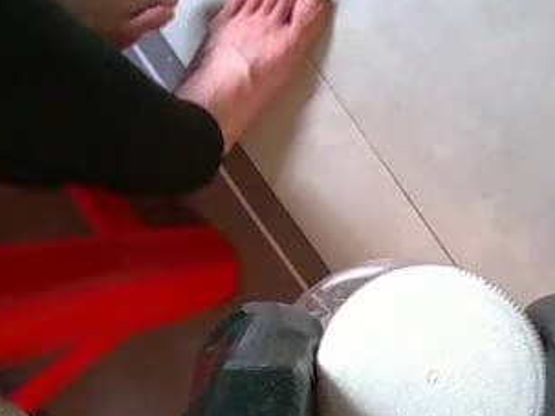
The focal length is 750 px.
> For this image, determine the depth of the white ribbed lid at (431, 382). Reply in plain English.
Close to 3.2 in.
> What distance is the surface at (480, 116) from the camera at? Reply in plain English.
Roughly 24.6 in.
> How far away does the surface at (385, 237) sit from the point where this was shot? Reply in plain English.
I'd say 26.1 in.
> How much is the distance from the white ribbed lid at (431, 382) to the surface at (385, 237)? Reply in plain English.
roughly 23.2 in
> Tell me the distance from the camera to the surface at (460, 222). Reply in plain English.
It's roughly 25.1 in from the lens.
